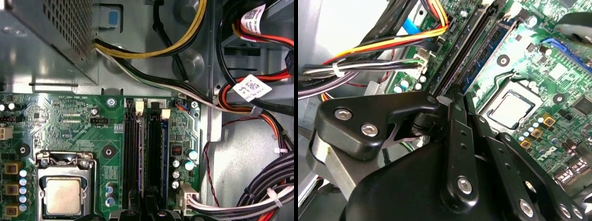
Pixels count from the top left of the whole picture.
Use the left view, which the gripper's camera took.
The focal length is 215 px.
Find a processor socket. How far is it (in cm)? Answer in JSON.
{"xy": [65, 190], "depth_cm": 18.4}
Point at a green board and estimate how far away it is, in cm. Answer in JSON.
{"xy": [103, 145], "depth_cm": 19.0}
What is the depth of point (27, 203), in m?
0.187
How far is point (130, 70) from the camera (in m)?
0.180
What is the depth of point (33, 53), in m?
0.083
